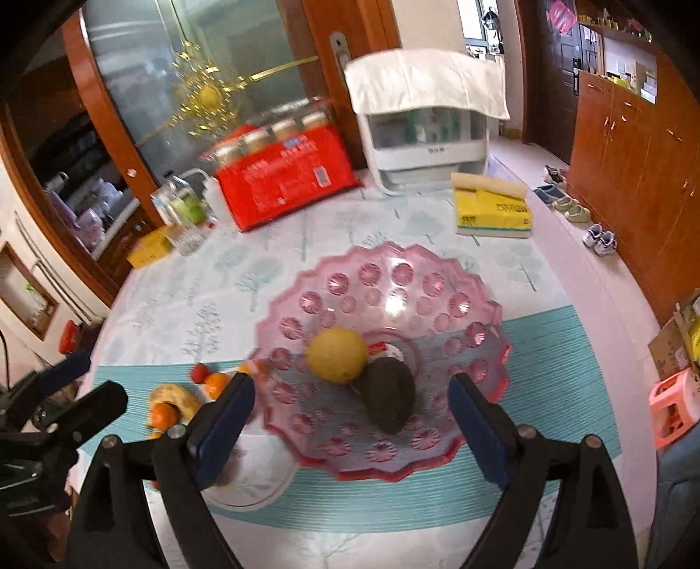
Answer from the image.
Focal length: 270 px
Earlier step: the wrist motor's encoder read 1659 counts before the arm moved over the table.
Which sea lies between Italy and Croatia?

The Adriatic Sea lies between Italy and Croatia.

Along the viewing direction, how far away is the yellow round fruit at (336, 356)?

about 25.8 centimeters

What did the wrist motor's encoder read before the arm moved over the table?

1659 counts

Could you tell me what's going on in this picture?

A gripper is held over a table covered with a tree-patterned cloth, above a pink scalloped bowl holding a yellow round fruit and a dark one, with more fruit and household items around it.

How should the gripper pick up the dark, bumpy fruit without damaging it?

Close the jaws gently around its middle and lift slowly, since it could bruise if squeezed hard.

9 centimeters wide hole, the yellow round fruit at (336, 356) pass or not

yes

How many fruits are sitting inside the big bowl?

Two fruits

